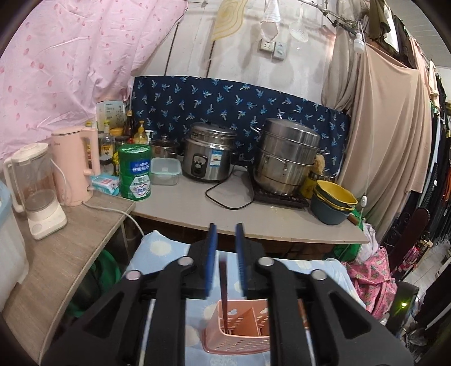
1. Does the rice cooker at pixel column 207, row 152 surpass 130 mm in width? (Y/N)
Y
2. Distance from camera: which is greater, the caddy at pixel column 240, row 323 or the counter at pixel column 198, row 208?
My answer is the counter.
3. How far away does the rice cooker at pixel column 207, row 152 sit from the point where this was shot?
The camera is 75.2 cm from the rice cooker at pixel column 207, row 152.
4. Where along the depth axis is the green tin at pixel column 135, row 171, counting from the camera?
Somewhere near 52.5 cm.
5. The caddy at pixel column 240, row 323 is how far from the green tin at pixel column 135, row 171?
I'd say 52.4 cm.
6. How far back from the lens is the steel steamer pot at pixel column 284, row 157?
Estimated at 68.2 cm.
